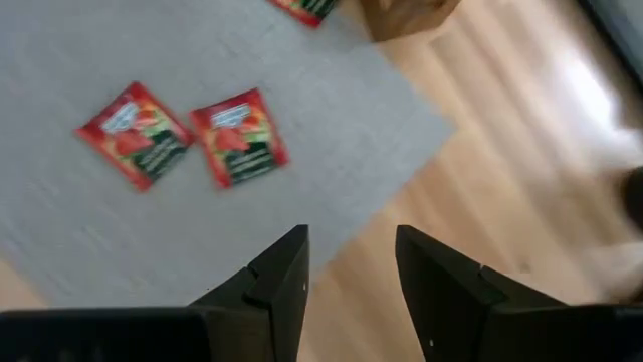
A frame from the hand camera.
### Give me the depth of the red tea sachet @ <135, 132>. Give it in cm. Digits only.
27.9

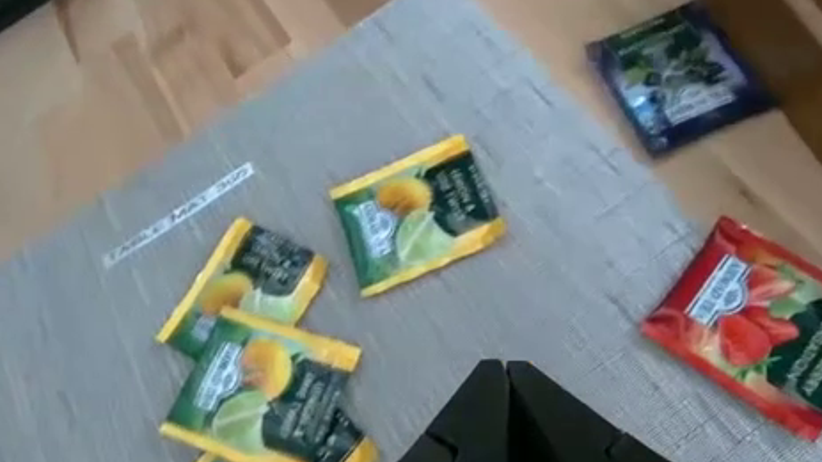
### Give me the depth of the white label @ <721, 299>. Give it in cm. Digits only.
23.7

